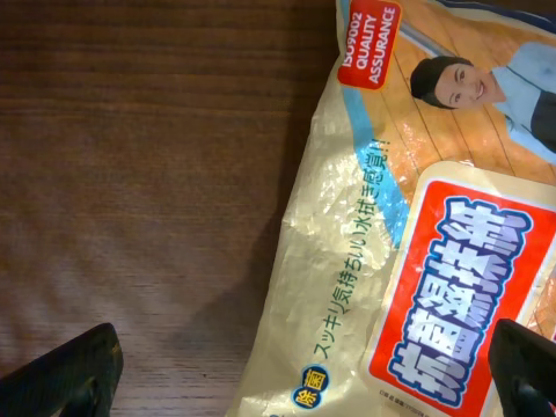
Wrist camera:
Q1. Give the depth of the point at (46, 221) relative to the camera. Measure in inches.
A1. 7.3 inches.

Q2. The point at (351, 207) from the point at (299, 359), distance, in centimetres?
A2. 6.5 centimetres

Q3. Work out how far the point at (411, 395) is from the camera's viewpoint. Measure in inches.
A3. About 5.6 inches.

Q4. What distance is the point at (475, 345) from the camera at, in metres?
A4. Roughly 0.133 metres.

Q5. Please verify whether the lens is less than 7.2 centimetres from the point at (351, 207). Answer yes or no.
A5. no

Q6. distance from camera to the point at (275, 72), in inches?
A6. Depth: 6.1 inches.

